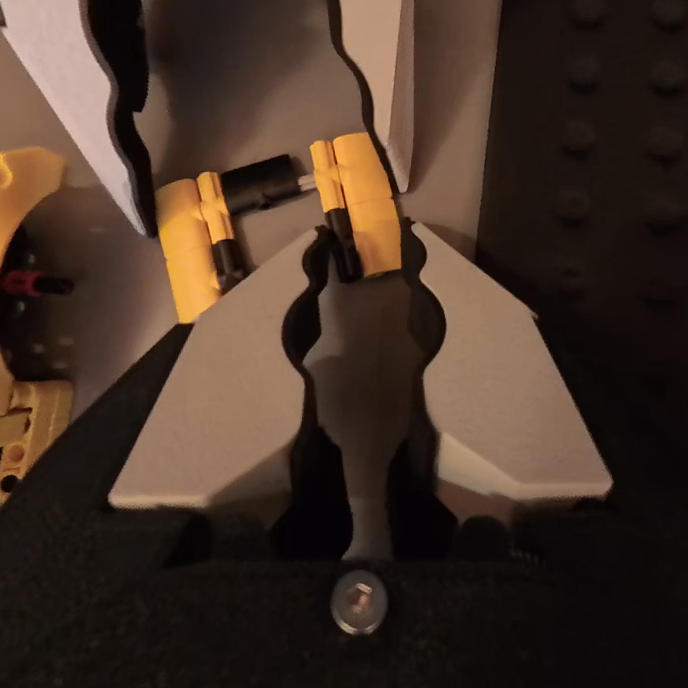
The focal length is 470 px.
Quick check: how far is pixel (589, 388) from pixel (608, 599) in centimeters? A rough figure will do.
4
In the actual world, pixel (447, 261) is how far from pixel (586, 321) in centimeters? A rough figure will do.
5
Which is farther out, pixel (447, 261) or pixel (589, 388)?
pixel (447, 261)
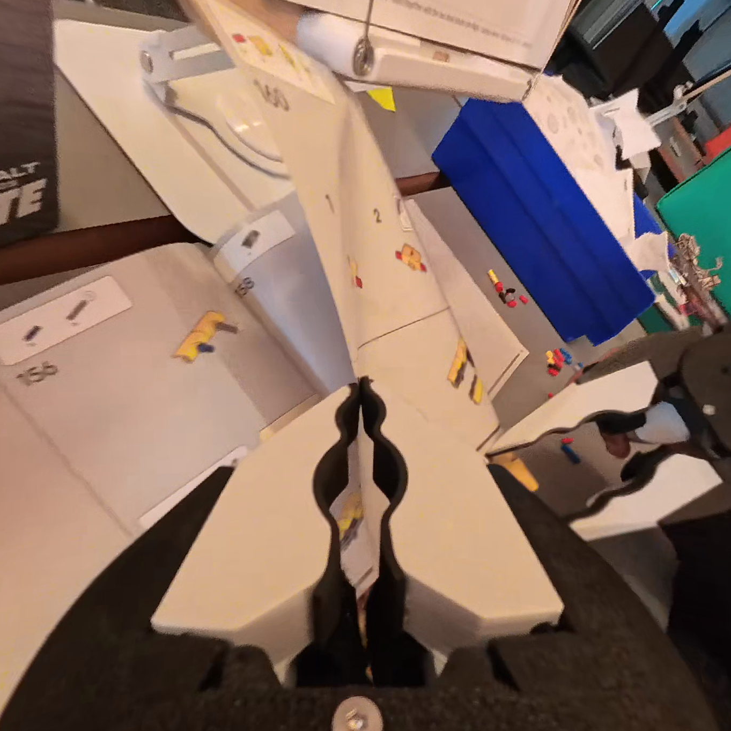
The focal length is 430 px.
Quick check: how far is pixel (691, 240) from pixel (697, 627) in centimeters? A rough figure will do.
108
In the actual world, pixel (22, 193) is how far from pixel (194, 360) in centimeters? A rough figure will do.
9
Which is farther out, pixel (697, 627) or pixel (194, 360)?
pixel (697, 627)
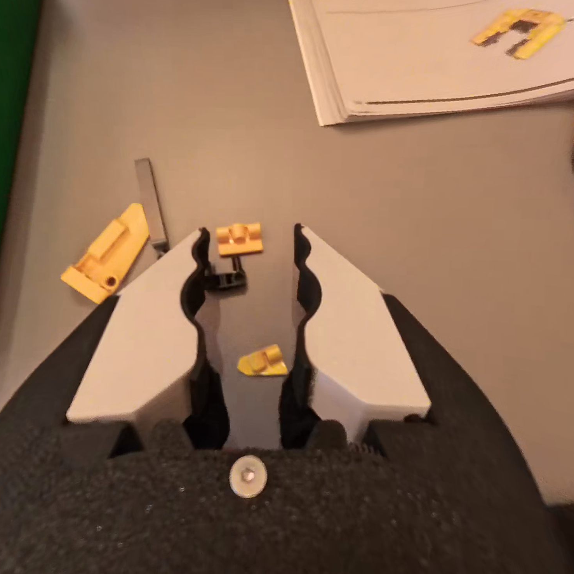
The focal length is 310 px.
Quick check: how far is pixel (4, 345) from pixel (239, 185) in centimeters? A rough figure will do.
15
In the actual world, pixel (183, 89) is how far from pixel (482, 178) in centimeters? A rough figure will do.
19
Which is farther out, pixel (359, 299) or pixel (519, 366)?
pixel (519, 366)
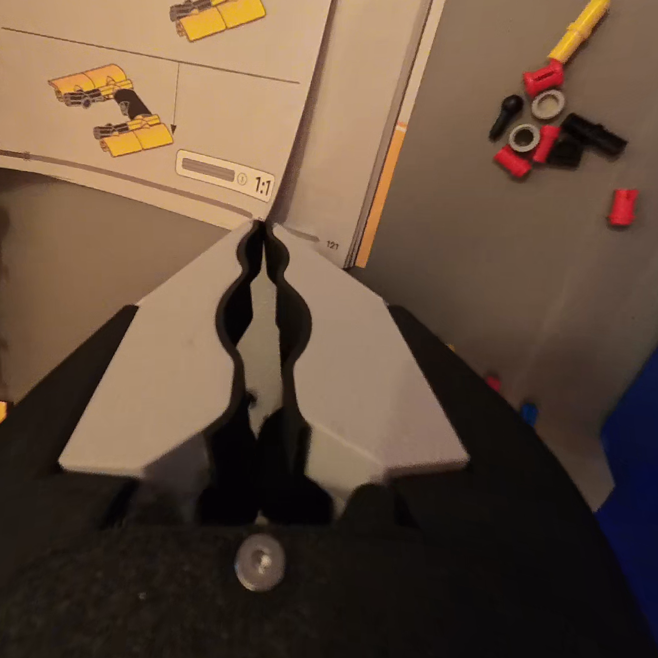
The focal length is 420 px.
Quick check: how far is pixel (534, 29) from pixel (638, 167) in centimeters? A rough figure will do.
5
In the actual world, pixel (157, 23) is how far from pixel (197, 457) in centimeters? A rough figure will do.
15
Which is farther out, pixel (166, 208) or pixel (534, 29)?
pixel (166, 208)
